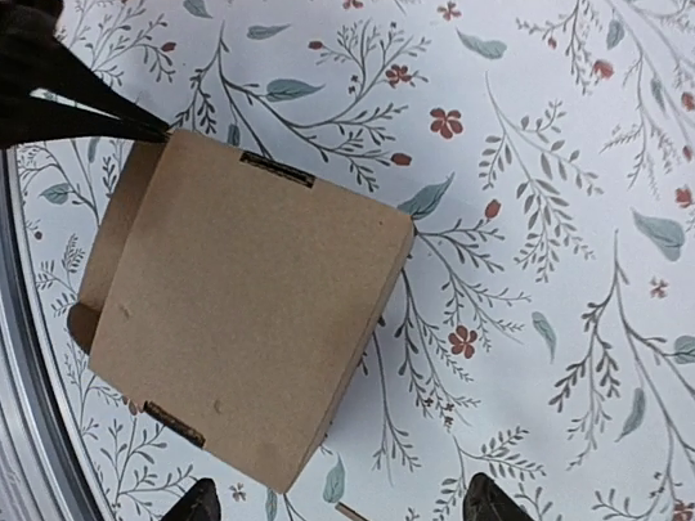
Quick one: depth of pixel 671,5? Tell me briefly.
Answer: 18.3 cm.
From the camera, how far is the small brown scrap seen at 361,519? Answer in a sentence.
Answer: The depth is 19.6 cm.
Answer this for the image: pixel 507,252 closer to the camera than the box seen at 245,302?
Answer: No.
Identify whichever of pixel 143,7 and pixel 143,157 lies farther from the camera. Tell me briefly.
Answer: Looks like pixel 143,7.
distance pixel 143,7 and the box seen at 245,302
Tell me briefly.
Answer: About 24.6 cm apart.
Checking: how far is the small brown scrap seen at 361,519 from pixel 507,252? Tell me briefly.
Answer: Roughly 15.0 cm.
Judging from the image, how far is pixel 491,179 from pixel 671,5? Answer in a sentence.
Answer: I'd say 17.1 cm.
